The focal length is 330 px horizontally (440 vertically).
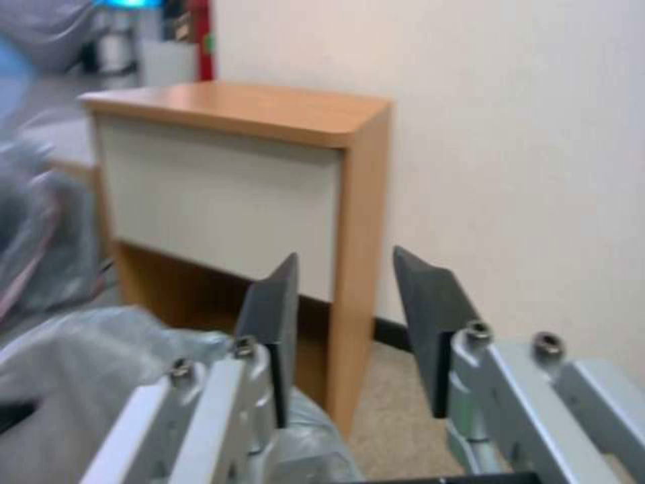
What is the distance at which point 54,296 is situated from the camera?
0.81 metres

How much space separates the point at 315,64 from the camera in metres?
0.69

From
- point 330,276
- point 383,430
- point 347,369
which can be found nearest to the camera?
point 330,276

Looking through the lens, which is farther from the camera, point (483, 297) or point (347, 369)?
point (483, 297)

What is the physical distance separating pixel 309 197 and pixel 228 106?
156mm

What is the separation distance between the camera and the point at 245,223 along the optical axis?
1.412 feet

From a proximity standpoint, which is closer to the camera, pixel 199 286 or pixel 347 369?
pixel 347 369

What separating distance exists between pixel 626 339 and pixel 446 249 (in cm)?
36.8

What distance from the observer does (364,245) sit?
0.53 m

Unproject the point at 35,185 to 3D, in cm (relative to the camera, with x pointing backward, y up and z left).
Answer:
(-78.6, 10.5, 69.6)

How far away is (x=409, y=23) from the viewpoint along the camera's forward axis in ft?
2.01

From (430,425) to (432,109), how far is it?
47.2cm

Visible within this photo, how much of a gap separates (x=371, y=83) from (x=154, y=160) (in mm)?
424

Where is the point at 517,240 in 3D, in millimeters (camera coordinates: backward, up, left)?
(-662, 3, -393)

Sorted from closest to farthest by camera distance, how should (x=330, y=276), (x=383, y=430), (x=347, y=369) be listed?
(x=330, y=276) → (x=347, y=369) → (x=383, y=430)

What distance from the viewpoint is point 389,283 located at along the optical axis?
2.556 feet

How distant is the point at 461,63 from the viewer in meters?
0.60

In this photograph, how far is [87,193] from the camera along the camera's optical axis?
0.94 meters

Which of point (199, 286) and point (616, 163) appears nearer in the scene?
point (616, 163)

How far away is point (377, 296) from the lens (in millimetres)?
801

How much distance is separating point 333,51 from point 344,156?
38.5 cm

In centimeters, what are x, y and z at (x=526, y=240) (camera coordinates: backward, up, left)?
(-65.6, 0.3, -40.8)

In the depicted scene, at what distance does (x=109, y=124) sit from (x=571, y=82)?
0.74m
